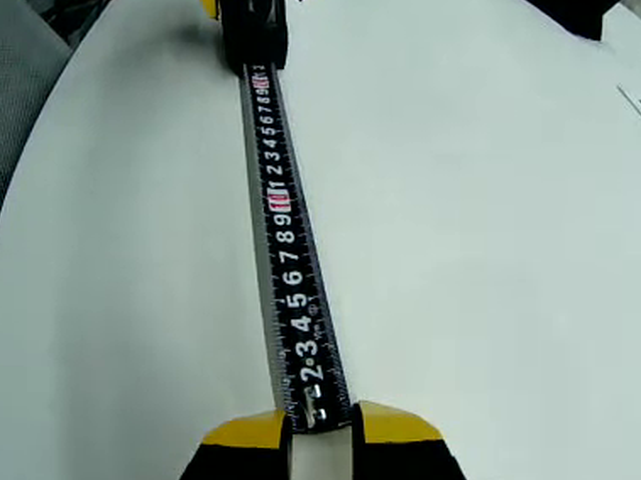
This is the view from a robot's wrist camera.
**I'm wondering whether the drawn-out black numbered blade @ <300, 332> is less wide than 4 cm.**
yes

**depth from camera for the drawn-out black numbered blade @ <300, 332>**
approx. 136 mm

